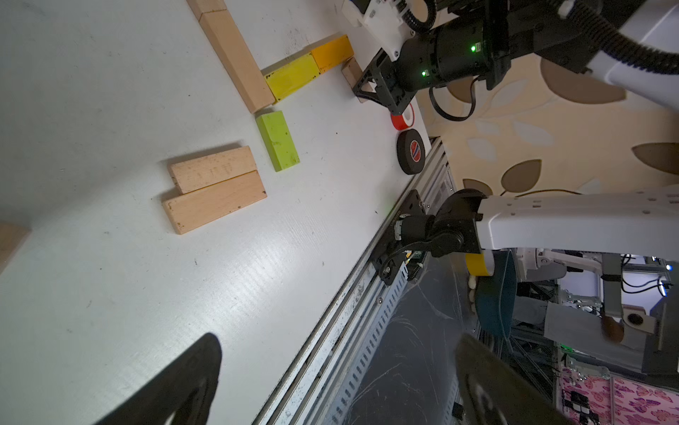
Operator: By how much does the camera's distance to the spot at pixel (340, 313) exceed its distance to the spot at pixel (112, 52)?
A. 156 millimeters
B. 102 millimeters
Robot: A
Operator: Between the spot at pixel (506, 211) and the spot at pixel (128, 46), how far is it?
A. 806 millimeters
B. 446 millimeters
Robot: B
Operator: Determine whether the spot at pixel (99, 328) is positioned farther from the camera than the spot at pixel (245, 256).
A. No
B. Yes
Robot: A
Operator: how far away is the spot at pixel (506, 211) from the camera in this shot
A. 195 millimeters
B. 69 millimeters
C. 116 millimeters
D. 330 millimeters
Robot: D
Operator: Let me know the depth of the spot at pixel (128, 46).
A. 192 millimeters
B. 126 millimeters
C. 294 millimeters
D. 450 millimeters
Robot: A
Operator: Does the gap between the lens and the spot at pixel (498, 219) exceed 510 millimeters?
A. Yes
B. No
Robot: B
